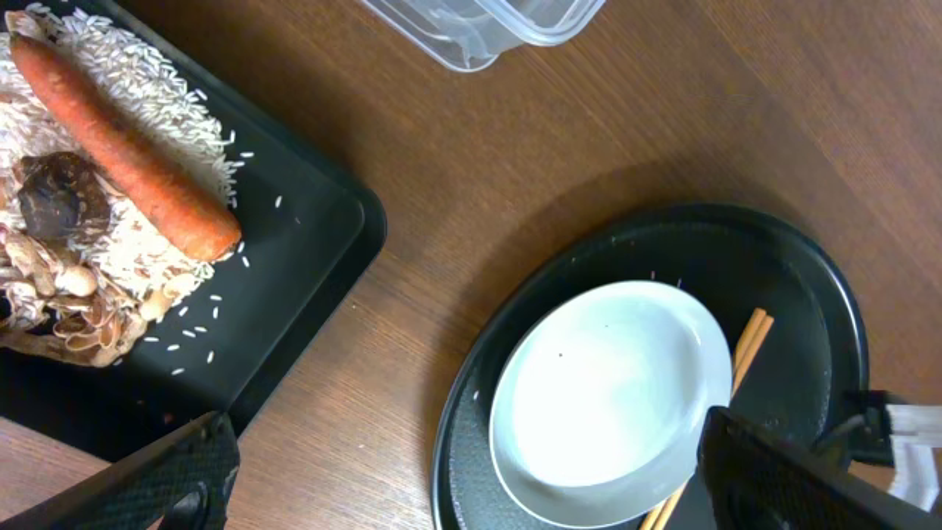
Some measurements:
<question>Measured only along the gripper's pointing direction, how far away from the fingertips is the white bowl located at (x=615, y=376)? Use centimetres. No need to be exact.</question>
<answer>20</answer>
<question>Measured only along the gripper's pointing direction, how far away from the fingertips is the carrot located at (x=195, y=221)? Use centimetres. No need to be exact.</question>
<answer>14</answer>
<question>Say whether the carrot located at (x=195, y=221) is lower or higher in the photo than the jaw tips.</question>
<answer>higher</answer>
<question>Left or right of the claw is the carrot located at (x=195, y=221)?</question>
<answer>left</answer>
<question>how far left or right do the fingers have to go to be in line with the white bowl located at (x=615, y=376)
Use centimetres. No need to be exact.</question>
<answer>right by 10</answer>
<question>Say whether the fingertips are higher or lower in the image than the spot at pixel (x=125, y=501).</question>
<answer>higher</answer>
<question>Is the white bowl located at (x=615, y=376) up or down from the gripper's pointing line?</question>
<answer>down</answer>
